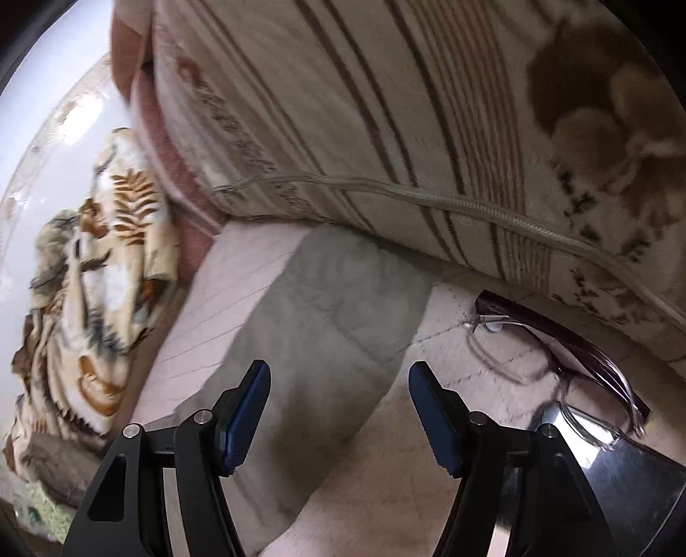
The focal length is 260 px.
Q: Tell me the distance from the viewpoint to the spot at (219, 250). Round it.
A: 46 cm
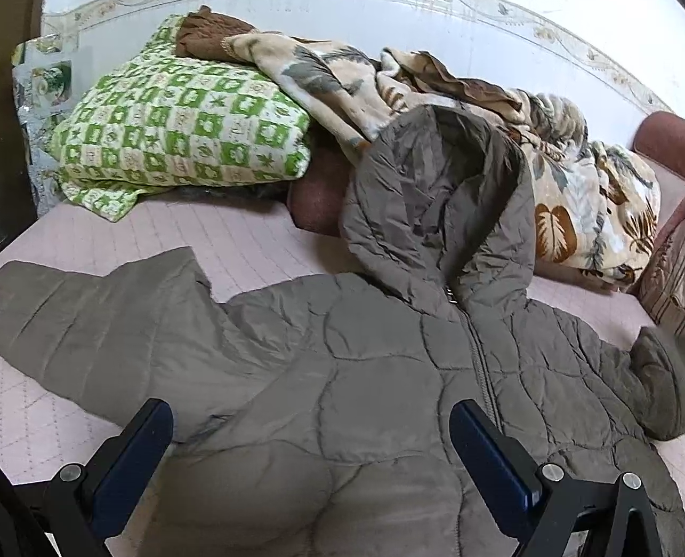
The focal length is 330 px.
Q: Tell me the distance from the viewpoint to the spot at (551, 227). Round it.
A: 51 cm
